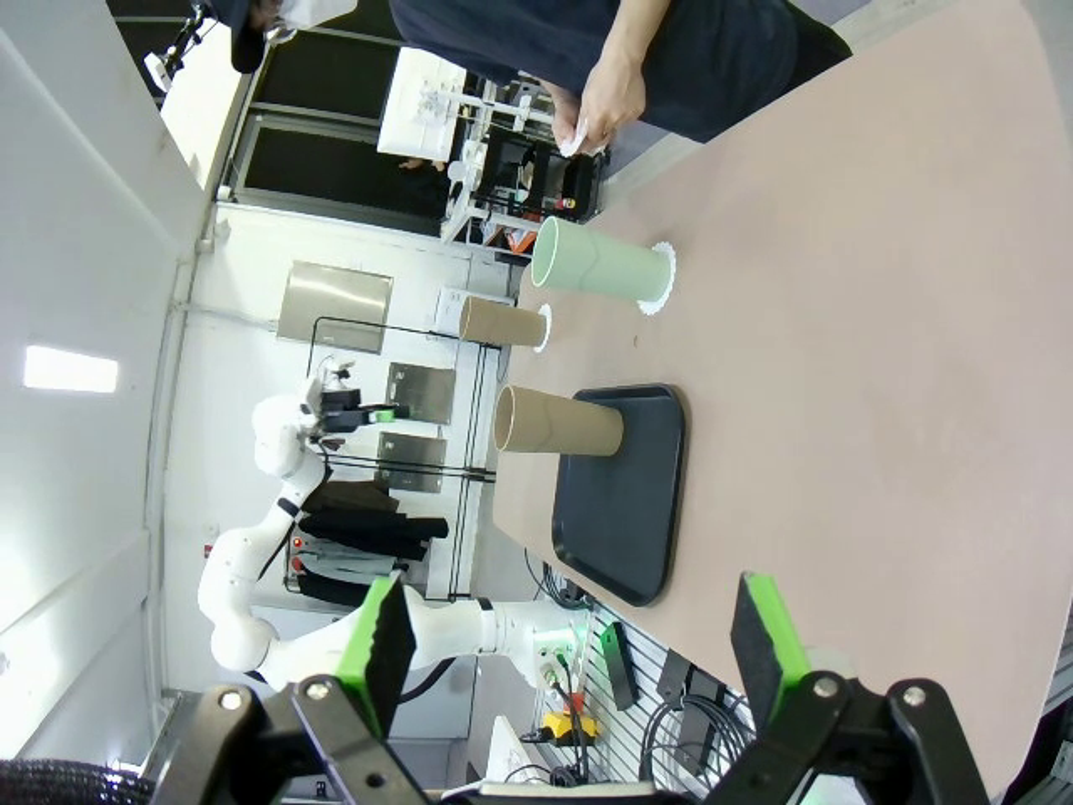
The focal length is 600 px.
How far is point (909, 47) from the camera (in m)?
0.37
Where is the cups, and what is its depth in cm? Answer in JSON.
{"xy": [596, 267], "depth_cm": 68.8}
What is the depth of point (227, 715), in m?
0.08
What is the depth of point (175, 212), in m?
3.41
